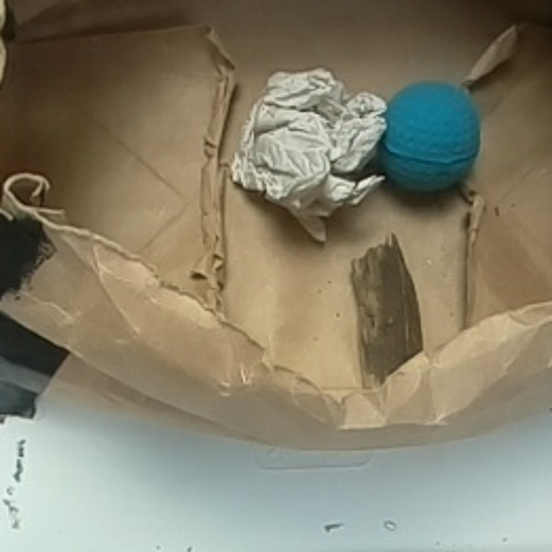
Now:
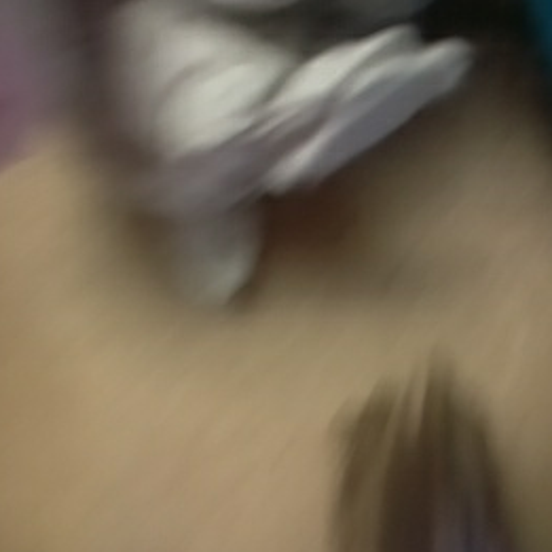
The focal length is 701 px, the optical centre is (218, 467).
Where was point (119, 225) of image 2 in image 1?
[275, 228]
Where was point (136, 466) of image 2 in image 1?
[293, 293]
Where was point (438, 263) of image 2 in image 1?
[362, 227]
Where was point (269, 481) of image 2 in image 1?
[332, 289]
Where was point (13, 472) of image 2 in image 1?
[254, 303]
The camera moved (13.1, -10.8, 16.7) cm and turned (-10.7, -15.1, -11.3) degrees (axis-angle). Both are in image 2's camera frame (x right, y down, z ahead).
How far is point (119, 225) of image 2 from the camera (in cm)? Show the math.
Same point in image 1: (275, 228)
Lens distortion: small
Without the rotation = (275, 228) rotated by (10.7, 15.1, 11.3) degrees = (553, 85)
Disparity in x = 553 − 119 = 434 px
Pixels from centre = 553 − 218 = 335 px
Depth = (focal length × move right − pixels from centre × move ahead) ÷ disparity = (701 × 13.1 − 335 × 16.7) ÷ 434 = (9183.1 − 5594.5) ÷ 434 = 3588.6 ÷ 434 = 8.3 cm
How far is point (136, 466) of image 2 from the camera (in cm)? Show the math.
Same point in image 1: (293, 293)
Lens distortion: small
Without the rotation = (293, 293) rotated by (10.7, 15.1, 11.3) degrees = (555, 167)
Disparity in x = 555 − 136 = 419 px
Pixels from centre = 555 − 218 = 337 px
Depth = (focal length × move right − pixels from centre × move ahead) ÷ disparity = (701 × 13.1 − 337 × 16.7) ÷ 419 = (9183.1 − 5627.9) ÷ 419 = 3555.2 ÷ 419 = 8.5 cm
